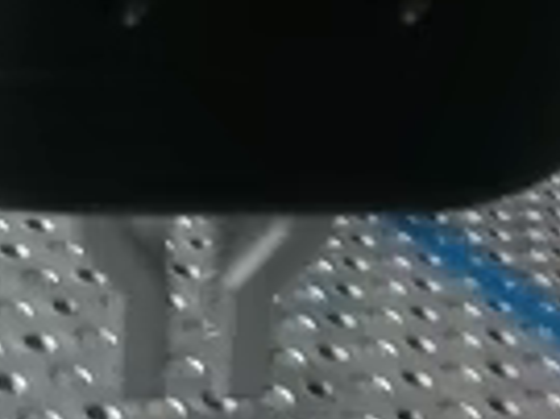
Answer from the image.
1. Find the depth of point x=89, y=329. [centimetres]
The depth is 27.3 cm.
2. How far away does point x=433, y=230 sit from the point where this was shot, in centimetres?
The depth is 39.2 cm.
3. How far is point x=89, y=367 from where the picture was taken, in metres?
0.256 m.
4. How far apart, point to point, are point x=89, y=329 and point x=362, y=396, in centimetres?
My estimate is 6.2 cm.
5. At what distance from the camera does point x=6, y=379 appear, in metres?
0.244 m or so.
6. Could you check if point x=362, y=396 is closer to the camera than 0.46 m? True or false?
True
